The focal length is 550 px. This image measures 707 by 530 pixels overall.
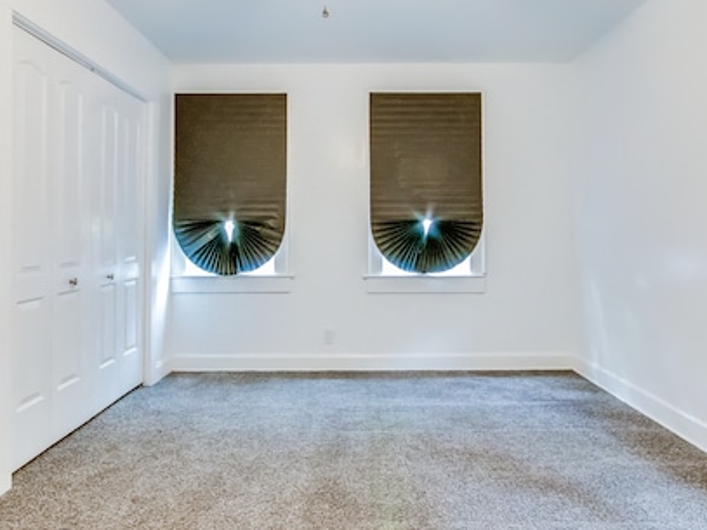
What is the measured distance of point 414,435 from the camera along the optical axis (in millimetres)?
3022

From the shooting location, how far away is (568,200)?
171 inches

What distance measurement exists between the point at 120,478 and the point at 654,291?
116 inches

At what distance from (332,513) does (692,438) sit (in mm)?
1908

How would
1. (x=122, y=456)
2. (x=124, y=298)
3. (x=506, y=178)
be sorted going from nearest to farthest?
(x=122, y=456)
(x=124, y=298)
(x=506, y=178)

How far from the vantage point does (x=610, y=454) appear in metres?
2.72

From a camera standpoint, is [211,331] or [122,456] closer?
[122,456]

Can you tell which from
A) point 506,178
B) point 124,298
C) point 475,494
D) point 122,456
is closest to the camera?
point 475,494

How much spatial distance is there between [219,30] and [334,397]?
2.52 m

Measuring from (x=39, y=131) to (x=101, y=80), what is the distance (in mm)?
757

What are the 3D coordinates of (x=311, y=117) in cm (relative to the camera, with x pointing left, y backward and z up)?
(33, -436, 119)

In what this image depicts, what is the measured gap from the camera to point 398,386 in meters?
3.97

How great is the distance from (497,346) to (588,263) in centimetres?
95

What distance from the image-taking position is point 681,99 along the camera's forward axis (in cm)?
280

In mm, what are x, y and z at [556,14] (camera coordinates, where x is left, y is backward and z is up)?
(-1249, -3267, 1538)

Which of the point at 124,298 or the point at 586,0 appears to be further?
the point at 124,298

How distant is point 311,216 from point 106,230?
5.07 ft

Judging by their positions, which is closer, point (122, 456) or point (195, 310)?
point (122, 456)

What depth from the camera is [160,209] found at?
417cm

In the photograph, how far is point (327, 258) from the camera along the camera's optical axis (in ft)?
14.5

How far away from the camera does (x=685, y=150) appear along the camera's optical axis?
9.17ft

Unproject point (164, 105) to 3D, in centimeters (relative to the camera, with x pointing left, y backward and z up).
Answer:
(147, -425, 124)

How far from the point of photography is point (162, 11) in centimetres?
327
